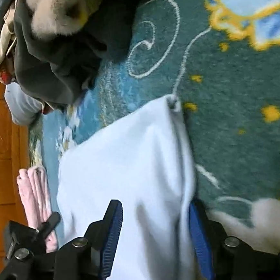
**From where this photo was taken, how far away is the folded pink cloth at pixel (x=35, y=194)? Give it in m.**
~0.562 m

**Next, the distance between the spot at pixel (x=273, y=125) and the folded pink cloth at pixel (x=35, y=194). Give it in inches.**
~25.8 in

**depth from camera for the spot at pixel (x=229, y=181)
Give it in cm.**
~9.9 cm

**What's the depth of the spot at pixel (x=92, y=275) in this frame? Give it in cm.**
~6.3 cm

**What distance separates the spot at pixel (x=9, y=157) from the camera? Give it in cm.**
~96.7 cm

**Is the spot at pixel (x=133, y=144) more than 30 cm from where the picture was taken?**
no

